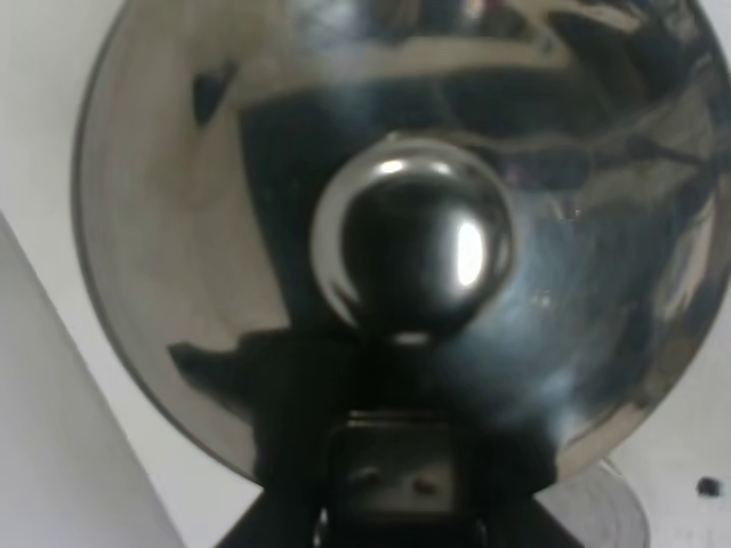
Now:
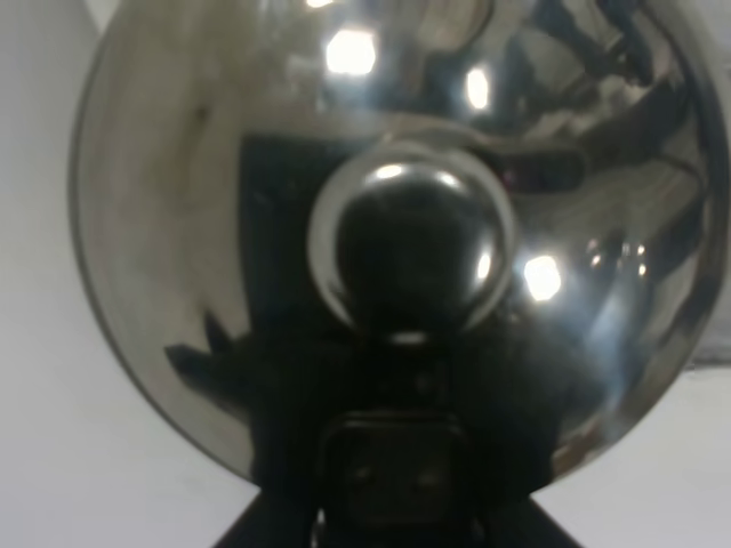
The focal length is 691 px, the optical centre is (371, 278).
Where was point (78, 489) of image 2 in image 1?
out of view
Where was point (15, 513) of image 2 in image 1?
out of view
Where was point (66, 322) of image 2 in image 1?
out of view
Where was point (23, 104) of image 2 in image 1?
[62, 450]
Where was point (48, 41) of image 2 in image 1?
[78, 399]
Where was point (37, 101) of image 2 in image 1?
[72, 445]
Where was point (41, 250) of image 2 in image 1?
out of view
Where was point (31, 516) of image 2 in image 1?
out of view
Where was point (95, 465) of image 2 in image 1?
out of view
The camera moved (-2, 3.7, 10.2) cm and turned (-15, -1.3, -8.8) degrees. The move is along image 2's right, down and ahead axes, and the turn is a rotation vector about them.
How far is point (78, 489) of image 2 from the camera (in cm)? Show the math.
Match in image 1: out of view, so can't triangulate
Estimated depth ≈ 31.4 cm
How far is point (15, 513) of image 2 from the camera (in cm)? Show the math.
Match in image 1: out of view, so can't triangulate
Estimated depth ≈ 29.5 cm
